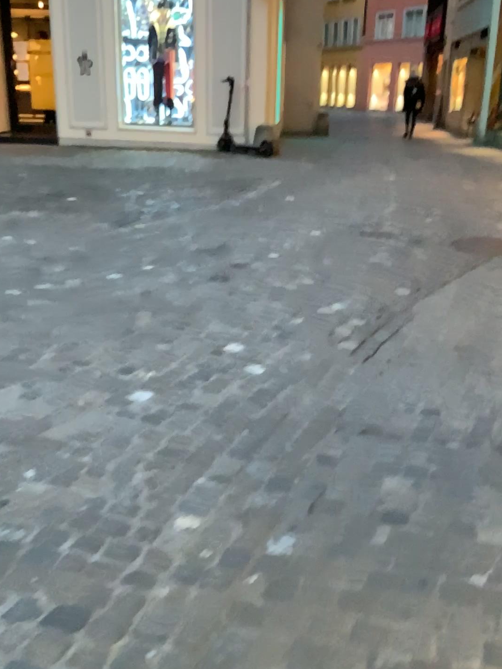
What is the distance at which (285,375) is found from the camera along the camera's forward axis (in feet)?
10.9

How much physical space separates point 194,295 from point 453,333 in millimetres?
1552

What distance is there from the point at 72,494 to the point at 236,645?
843 millimetres

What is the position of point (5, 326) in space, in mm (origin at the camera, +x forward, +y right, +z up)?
(3923, -1276, 40)

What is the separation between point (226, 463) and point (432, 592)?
919 mm

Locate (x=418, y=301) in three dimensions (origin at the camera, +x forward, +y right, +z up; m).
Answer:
(4.44, 1.00, 0.19)

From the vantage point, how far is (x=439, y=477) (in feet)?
7.94

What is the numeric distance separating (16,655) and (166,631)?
0.34 meters

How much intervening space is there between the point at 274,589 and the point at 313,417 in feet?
3.57

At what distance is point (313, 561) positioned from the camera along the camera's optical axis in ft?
6.57

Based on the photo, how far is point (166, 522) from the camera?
7.20 ft

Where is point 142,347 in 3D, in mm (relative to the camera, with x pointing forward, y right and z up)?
(3609, -525, -64)

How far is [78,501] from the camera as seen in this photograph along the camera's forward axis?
229 cm

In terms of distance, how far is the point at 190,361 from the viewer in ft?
11.3

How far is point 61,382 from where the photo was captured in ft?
10.4

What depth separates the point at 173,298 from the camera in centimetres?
441

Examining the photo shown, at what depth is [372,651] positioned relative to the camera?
165 cm
